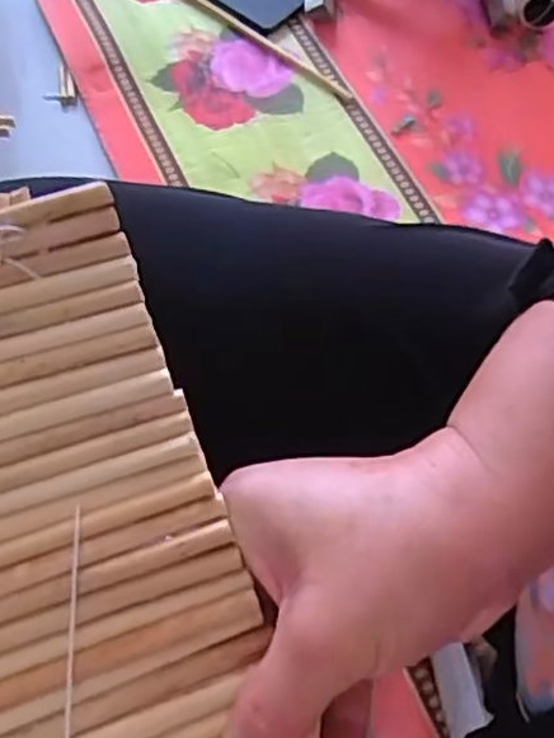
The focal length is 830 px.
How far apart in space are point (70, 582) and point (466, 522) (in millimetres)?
111

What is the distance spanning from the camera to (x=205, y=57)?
92.0cm

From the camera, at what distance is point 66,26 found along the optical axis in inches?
36.24

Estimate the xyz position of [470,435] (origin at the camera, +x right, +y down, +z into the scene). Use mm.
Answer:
(57, 19, 242)

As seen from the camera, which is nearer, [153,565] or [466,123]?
[153,565]

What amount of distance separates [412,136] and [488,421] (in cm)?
70.3

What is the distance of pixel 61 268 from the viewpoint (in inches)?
9.88

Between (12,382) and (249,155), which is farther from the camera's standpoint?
(249,155)

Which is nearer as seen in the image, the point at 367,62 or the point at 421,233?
the point at 421,233

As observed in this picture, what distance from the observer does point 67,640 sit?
23.8 cm

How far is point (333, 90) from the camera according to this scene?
90.6 centimetres

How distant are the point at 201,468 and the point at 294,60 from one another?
0.770 metres

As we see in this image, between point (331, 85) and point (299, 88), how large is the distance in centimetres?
3.6

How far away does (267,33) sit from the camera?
0.936 meters

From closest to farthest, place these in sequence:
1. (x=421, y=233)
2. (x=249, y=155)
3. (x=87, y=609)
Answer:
(x=87, y=609), (x=421, y=233), (x=249, y=155)

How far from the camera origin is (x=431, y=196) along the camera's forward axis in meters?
0.864

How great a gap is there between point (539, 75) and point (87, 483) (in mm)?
868

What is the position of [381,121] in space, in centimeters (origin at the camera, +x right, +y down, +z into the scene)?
(11.6, -27.3, 89.2)

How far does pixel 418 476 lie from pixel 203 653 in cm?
8.0

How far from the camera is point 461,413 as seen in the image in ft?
0.827

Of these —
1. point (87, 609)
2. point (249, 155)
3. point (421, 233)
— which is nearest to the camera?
point (87, 609)

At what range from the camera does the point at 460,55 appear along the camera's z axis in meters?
0.915

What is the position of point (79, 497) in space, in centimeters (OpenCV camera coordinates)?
(-5.7, 3.6, 24.3)
